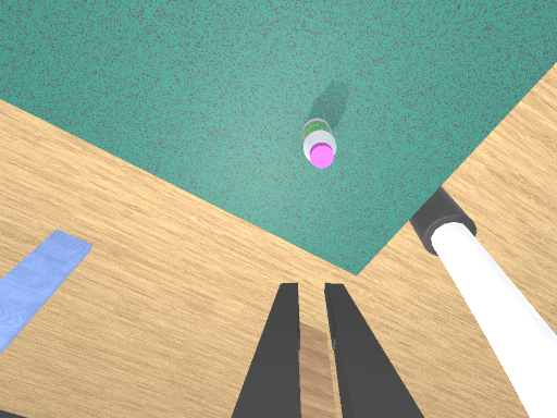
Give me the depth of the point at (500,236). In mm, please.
1653 millimeters.
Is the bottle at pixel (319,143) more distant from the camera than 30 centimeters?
Yep.
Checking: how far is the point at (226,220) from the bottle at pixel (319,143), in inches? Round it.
51 inches.
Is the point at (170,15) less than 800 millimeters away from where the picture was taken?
Yep.
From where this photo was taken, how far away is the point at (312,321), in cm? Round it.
200 centimeters.
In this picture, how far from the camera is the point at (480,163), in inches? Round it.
58 inches.
